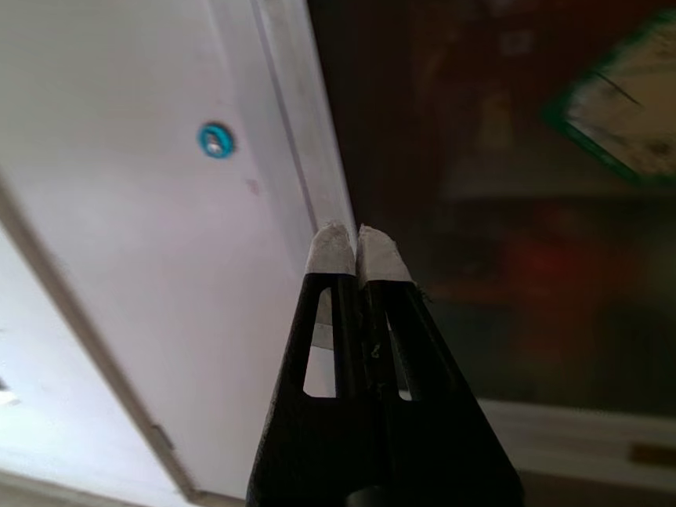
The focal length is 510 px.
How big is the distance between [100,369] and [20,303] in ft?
0.697

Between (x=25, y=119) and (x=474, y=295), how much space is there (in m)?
0.694

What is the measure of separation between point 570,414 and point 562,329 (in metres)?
0.087

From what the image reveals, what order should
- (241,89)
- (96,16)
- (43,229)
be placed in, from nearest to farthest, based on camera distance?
(241,89), (96,16), (43,229)

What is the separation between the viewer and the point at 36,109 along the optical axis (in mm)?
722

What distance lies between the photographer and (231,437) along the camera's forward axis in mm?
1140

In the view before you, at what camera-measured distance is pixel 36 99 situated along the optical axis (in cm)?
71.1

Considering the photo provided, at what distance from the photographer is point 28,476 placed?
1.653 metres

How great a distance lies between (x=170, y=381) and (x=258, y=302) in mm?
375

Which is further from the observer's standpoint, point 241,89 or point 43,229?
point 43,229

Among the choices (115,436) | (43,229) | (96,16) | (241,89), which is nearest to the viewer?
(241,89)

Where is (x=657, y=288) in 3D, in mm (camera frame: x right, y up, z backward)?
(256, -28, -421)

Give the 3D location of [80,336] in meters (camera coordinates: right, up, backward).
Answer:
(-0.532, -0.171, -1.020)

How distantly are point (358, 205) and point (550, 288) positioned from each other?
0.180 meters

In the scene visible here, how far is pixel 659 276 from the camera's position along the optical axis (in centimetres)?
41.6

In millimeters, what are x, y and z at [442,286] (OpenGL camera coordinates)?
(96, -30, -476)

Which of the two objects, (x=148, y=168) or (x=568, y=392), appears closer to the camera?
(x=568, y=392)

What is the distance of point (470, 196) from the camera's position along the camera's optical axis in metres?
0.411

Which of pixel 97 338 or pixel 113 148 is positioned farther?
pixel 97 338

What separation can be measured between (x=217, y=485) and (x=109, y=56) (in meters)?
1.109

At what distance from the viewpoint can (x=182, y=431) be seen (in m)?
1.192

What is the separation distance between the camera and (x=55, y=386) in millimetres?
1181

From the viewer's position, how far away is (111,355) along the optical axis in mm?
1075
